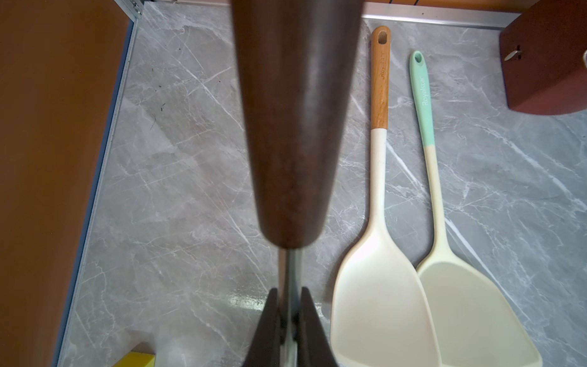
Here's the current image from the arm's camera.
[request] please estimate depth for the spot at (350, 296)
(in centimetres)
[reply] 22.4 centimetres
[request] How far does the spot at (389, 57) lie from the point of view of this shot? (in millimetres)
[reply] 271 millimetres
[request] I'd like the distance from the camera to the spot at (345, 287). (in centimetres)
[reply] 22.6 centimetres
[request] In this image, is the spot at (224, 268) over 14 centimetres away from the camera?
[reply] Yep
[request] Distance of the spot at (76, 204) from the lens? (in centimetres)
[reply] 26.6 centimetres
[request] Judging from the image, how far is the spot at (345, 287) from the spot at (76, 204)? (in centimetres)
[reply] 34.4 centimetres
